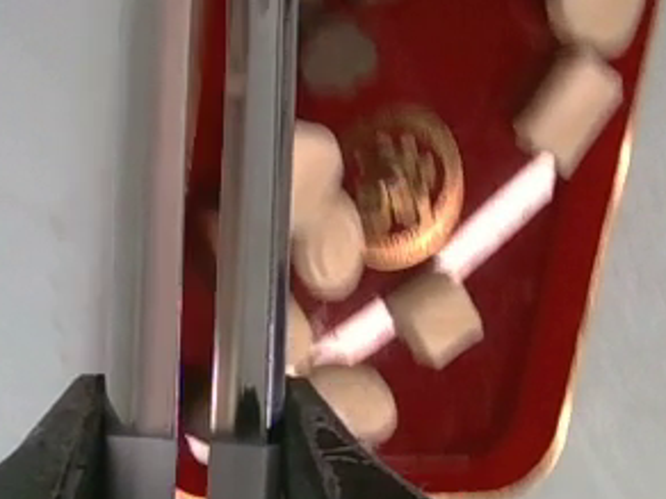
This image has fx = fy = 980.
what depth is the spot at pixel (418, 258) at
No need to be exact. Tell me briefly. 375 millimeters, roughly.
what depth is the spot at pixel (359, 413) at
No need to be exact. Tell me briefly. 370 millimeters, roughly.
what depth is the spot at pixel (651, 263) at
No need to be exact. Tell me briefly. 420 millimeters, roughly.
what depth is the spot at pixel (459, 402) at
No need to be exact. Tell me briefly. 402 millimeters, roughly.
